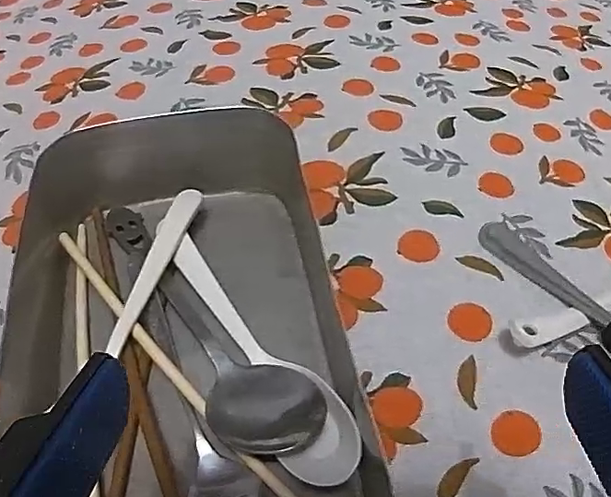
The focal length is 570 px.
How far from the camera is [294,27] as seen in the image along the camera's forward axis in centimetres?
42.4

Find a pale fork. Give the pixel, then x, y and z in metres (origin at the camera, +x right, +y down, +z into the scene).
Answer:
(157, 273), at (-0.067, 0.012, 0.250)

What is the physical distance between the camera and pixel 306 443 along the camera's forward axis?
0.195 meters

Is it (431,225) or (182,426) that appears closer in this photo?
(182,426)

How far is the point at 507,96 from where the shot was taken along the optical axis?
36.4cm

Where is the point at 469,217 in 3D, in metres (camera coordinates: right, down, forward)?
(0.086, -0.016, 0.290)

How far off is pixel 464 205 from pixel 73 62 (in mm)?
311

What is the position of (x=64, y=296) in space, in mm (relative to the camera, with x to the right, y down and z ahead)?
(-115, 24, 255)

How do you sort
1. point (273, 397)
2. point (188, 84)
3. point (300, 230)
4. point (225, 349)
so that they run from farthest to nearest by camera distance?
point (188, 84) > point (300, 230) > point (225, 349) > point (273, 397)

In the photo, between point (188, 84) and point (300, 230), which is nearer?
point (300, 230)

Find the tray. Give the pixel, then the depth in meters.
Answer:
[332,310], 0.213 meters

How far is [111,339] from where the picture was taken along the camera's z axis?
22.7 centimetres

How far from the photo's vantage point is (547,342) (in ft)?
0.779

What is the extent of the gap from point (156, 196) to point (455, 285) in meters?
0.160

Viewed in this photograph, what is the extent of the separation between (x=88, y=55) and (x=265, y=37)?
14.2cm

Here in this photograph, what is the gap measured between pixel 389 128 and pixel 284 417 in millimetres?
205

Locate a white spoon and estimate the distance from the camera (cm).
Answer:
[323, 448], 19.6 cm

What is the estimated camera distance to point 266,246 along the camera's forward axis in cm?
27.7

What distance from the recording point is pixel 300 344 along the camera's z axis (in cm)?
24.1

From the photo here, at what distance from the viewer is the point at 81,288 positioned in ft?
0.834
